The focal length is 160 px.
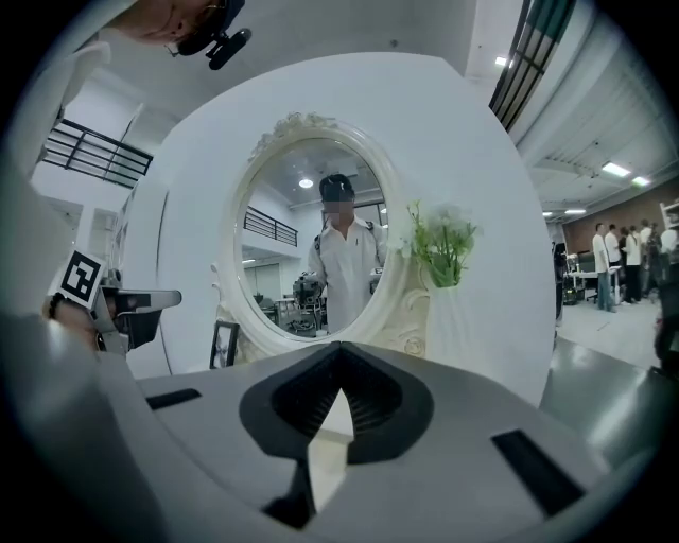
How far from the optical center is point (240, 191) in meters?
0.449

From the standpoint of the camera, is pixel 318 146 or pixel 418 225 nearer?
pixel 418 225

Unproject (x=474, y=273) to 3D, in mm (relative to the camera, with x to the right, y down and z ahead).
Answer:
(282, 15, 284)

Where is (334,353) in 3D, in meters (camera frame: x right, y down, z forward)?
(-0.004, 0.055, 0.094)

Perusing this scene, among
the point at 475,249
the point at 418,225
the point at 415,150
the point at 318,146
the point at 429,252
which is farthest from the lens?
the point at 318,146

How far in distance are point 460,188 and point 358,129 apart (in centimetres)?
29.7

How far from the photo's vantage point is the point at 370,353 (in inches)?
3.44

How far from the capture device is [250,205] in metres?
0.480

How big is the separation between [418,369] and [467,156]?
1.652ft

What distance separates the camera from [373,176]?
369 millimetres

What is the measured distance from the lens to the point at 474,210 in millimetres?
293

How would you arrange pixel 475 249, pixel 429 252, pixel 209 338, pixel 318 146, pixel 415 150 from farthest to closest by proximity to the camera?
pixel 209 338
pixel 318 146
pixel 415 150
pixel 475 249
pixel 429 252

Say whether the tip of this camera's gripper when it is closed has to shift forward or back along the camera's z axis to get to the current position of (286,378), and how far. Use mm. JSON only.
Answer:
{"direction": "back", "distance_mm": 45}

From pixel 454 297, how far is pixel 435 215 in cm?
12.7

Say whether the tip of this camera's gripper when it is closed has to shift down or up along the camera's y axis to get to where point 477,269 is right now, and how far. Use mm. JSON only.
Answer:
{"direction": "up", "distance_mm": 45}

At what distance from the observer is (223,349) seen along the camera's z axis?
1.195ft

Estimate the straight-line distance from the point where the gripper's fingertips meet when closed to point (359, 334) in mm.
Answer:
228

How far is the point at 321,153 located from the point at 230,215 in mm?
351

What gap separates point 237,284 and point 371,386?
0.489 meters

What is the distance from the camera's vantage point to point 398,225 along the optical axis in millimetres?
316

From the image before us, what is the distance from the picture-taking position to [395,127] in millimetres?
354

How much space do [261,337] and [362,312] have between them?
0.266 m

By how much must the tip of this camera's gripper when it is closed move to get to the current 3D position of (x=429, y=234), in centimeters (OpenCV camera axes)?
(12.7, -9.6, 9.6)

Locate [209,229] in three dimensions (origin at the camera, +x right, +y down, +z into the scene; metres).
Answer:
(-0.537, -0.149, 0.535)

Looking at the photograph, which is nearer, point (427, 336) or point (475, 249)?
point (427, 336)

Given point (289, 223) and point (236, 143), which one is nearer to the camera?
point (289, 223)

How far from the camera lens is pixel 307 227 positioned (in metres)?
0.438
